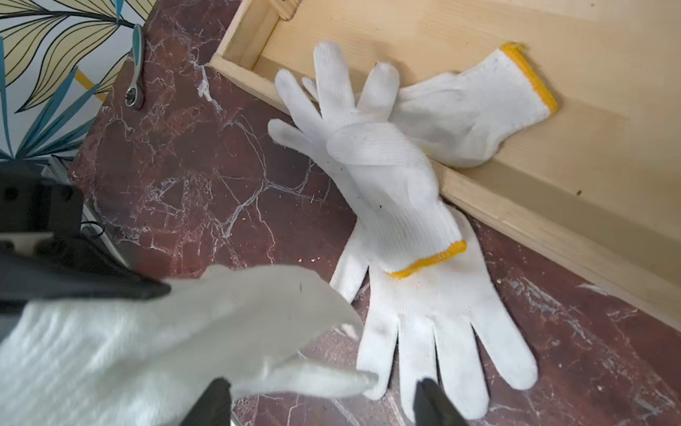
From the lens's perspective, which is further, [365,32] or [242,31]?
[242,31]

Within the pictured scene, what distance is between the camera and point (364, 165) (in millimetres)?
276

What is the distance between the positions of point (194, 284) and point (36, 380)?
5.8cm

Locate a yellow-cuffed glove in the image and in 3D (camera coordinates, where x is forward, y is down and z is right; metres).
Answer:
[98,376], at (0.122, 0.054, -0.086)

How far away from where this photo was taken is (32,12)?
20.10 inches

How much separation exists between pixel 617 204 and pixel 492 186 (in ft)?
0.260

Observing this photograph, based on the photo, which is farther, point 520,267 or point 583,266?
point 520,267

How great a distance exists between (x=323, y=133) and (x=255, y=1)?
0.205 m

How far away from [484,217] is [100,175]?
0.574 m

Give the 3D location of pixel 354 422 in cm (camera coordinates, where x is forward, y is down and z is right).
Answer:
(31.3, 16.6, 1.0)

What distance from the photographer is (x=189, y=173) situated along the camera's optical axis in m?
0.459

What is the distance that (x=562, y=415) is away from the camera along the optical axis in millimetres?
256

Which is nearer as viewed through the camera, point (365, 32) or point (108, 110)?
point (365, 32)

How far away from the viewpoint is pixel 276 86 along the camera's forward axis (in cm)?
33.1

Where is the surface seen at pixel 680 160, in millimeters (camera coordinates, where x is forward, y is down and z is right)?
(248, -33, 225)

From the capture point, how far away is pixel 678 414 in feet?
0.767

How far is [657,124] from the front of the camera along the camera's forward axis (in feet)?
0.840

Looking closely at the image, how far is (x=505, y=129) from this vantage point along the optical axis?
0.282 meters
